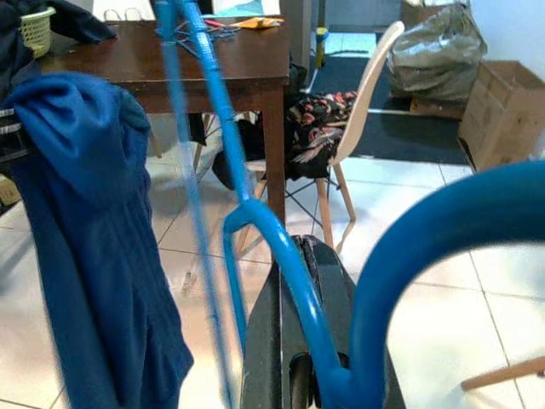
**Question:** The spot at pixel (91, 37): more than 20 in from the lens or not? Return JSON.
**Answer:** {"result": true}

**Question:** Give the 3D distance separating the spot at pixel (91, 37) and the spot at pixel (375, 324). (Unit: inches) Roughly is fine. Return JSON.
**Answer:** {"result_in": 45}

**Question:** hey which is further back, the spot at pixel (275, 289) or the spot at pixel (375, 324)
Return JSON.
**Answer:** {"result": "spot at pixel (275, 289)"}

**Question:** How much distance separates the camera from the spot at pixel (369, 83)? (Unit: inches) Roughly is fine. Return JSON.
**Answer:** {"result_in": 34}

